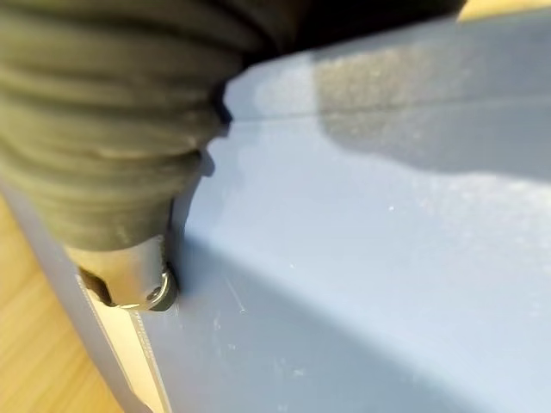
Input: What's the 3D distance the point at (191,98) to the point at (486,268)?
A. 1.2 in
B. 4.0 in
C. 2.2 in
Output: B.
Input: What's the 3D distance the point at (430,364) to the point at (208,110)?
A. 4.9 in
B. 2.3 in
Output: A.
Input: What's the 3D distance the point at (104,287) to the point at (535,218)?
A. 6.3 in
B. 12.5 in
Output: A.
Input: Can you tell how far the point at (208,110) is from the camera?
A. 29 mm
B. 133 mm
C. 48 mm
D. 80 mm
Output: D.
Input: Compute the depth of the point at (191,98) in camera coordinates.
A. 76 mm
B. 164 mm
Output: A.
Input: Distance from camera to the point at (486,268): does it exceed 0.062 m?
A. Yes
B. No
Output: A.
